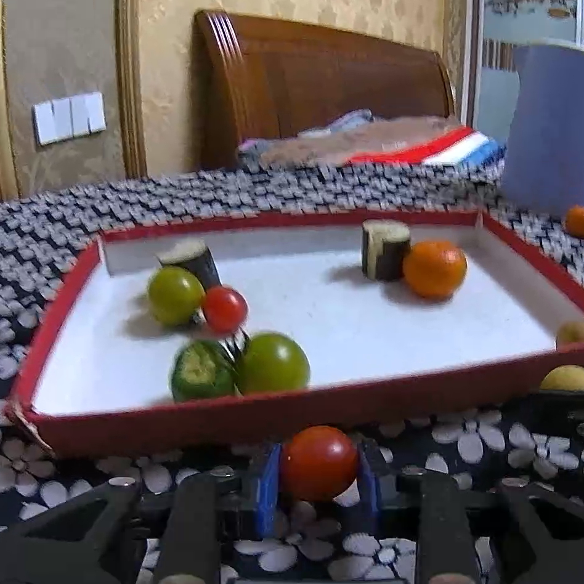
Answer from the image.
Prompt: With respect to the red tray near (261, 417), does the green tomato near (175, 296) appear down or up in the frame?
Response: up

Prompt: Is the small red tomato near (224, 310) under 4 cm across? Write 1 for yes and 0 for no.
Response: 1

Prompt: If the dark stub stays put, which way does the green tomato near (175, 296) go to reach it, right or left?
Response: right

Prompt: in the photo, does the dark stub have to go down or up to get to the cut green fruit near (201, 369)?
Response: down

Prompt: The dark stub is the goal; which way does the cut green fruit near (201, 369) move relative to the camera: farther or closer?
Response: farther

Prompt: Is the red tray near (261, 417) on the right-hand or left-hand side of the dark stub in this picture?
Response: left

